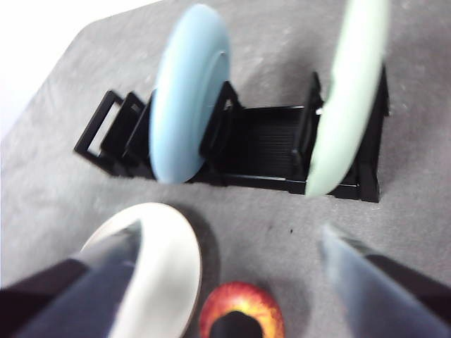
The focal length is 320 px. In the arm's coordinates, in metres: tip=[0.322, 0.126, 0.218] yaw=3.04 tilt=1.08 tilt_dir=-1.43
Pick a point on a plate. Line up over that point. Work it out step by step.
Plate: at (158, 261)
Where the gripper would land: (320, 328)
Error right in the picture: about -0.182 m
Error up in the picture: about 0.085 m
Picture right, in the arm's axes = (cos(yaw), sin(yaw)) = (cos(3.04), sin(3.04)) = (-0.995, 0.101)
Picture up, in the arm's axes = (-sin(yaw), cos(yaw)) = (-0.101, -0.995)
Move = error right * picture right + error up * picture up = -0.182 * (-0.995, 0.101) + 0.085 * (-0.101, -0.995) = (0.173, -0.103) m
Goal = tip + move = (0.322, 0.126) + (0.173, -0.103) = (0.495, 0.023) m
Length of the move = sqrt(0.173^2 + (-0.103)^2) = 0.201 m
Lined up already (within 0.02 m)? 0.201 >= 0.02, so no
